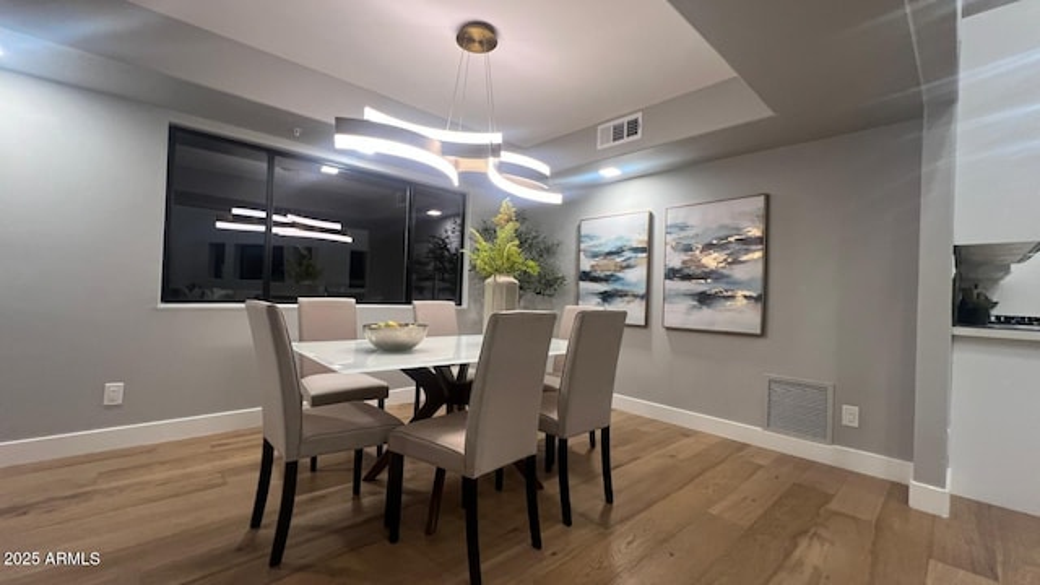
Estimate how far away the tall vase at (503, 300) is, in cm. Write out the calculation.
Opposite edges: (485, 280), (485, 327)
Actual size ≈ 29.0 cm
Size in pixels = 327 - 280 = 47 px
Focal length ≈ 440 px
Distance from the camera = focal length × actual size / size in pixels = 440 × 29.0 / 47 = 271.5 cm
